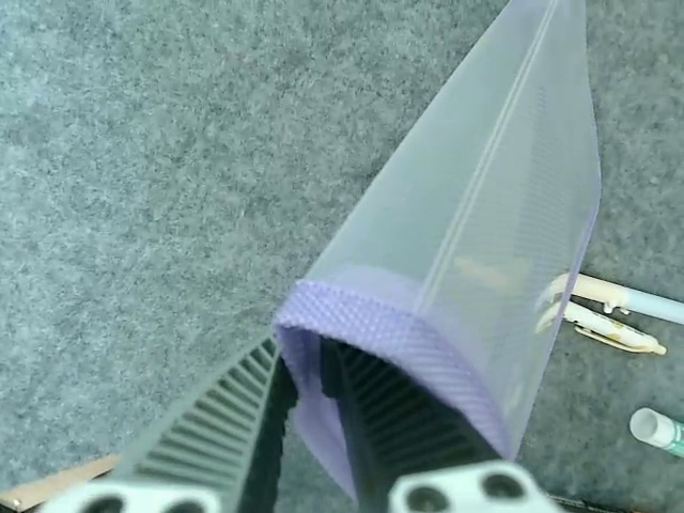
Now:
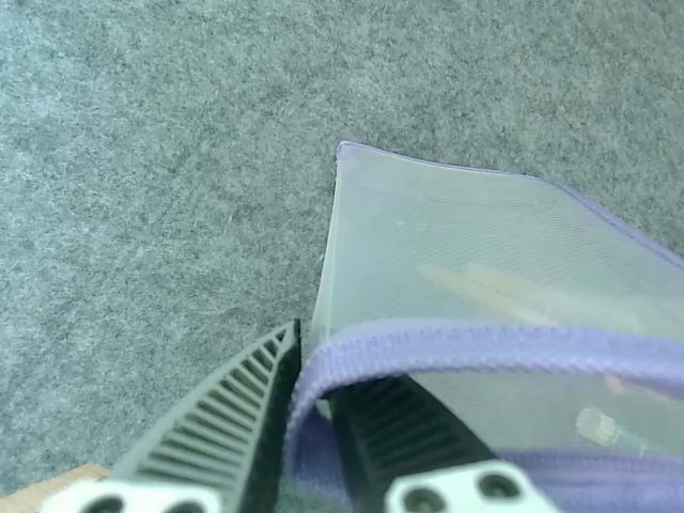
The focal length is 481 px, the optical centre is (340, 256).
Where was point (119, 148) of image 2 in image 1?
[116, 136]
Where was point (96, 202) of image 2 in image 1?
[97, 199]
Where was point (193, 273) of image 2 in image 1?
[205, 272]
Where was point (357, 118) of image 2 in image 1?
[393, 85]
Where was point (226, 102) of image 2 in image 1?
[234, 74]
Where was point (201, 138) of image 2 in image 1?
[207, 120]
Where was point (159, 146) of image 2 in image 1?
[160, 133]
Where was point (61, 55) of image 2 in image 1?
[42, 27]
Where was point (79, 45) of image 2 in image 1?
[61, 13]
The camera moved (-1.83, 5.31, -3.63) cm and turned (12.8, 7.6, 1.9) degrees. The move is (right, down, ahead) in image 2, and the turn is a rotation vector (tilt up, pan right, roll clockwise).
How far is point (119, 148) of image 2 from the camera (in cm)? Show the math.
Same point in image 1: (116, 136)
Lens distortion: small
Without the rotation = (116, 136) rotated by (-12.8, -7.6, -1.9) degrees = (38, 250)
Shift in y = 250 − 148 = 102 px
Pixels from centre = 250 − 256 = -6 px
Depth = (focal length × move down − pixels from centre × move ahead) ÷ shift = (481 × 5.31 − (-6) × (-3.63)) ÷ 102 = (2554.11 − 21.78) ÷ 102 = 2532.33 ÷ 102 = 24.8 cm
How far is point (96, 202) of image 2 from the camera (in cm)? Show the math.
Same point in image 1: (97, 199)
Lens distortion: small
Without the rotation = (97, 199) rotated by (-12.8, -7.6, -1.9) degrees = (10, 317)
Shift in y = 317 − 202 = 115 px
Pixels from centre = 317 − 256 = 61 px
Depth = (focal length × move down − pixels from centre × move ahead) ÷ shift = (481 × 5.31 − 61 × (-3.63)) ÷ 115 = (2554.11 − (-221.43)) ÷ 115 = 2775.54 ÷ 115 = 24.1 cm
